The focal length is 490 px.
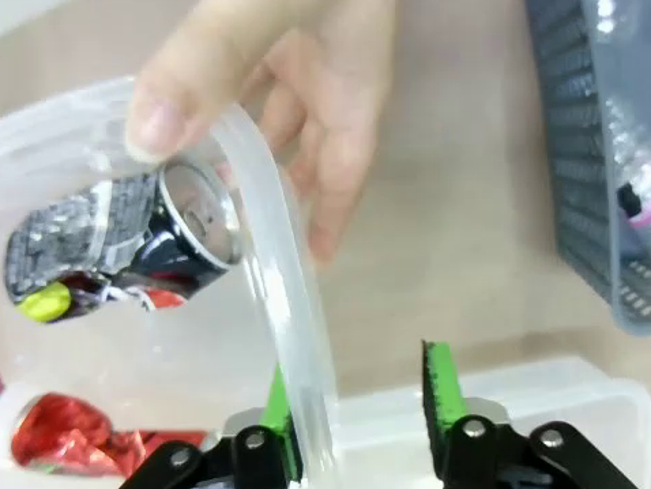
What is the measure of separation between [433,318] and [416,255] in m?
0.05

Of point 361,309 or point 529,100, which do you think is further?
point 361,309

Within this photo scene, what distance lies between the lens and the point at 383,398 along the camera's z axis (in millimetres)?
383

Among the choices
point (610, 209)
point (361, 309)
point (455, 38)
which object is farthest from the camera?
point (361, 309)

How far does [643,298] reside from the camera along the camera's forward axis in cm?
26.1

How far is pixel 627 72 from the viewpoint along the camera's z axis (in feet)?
1.04

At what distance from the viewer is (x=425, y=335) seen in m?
0.38

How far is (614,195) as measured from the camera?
23.0 centimetres

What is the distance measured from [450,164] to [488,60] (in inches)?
3.30

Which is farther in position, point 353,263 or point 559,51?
point 353,263

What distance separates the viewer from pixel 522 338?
37.2 cm

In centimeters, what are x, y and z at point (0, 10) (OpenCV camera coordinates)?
(-31.5, -22.7, 36.5)

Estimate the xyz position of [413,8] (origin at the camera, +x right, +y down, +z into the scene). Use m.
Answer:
(0.062, -0.174, 0.332)

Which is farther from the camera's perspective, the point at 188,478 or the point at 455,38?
the point at 455,38

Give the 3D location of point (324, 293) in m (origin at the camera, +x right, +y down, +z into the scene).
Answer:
(-0.001, 0.038, 0.383)

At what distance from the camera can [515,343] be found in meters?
0.37

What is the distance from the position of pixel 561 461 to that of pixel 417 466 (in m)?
0.35

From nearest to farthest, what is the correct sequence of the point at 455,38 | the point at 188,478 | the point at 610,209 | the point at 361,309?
the point at 188,478 < the point at 610,209 < the point at 455,38 < the point at 361,309

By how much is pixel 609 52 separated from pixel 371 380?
1.069 ft

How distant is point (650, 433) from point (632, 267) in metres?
0.12

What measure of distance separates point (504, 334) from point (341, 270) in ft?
0.46

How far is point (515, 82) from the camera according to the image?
335 mm

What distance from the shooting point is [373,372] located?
391mm
